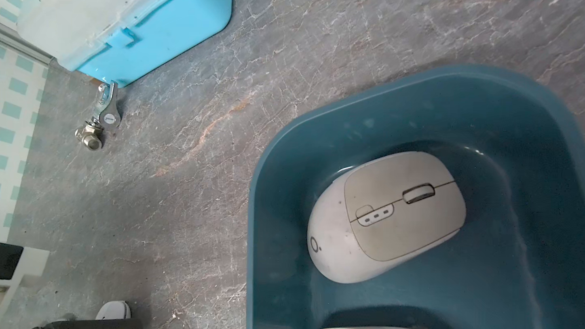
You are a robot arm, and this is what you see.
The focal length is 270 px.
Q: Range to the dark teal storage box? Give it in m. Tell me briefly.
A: Roughly 0.149 m from the viewpoint.
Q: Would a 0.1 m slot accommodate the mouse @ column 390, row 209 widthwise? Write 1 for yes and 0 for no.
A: 1
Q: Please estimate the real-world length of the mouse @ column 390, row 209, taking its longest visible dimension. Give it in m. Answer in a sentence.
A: I'd put the mouse @ column 390, row 209 at 0.103 m.
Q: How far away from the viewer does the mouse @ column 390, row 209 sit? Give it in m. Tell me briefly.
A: Around 0.160 m.
